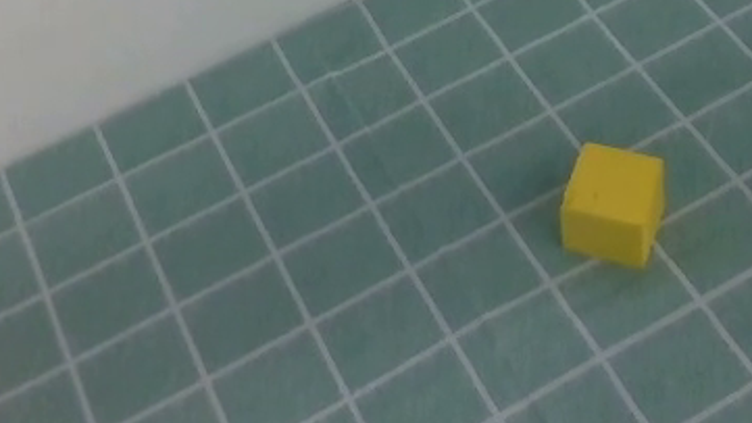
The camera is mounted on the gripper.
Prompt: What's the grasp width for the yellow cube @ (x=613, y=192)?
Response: Something like 0.041m.

